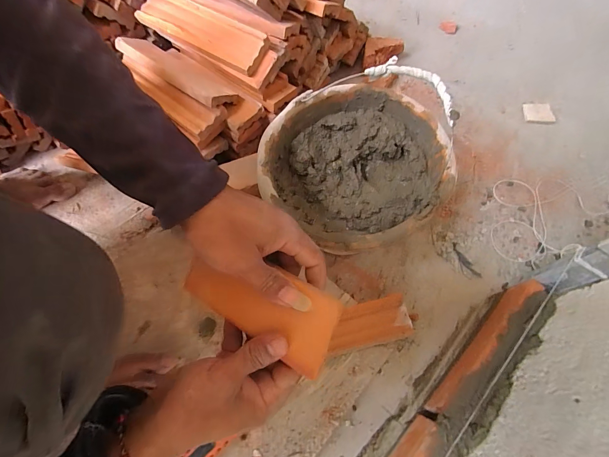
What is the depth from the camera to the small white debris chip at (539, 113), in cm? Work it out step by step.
Opposite edges: (522, 113), (553, 113)
Actual size parallel to the image plane ~ 6.5 cm
Apparent size = 553 - 522 = 31 px
Focal length ~ 310 px
Distance from the camera = focal length * actual size / apparent size = 310 * 6.5 / 31 = 65.0 cm
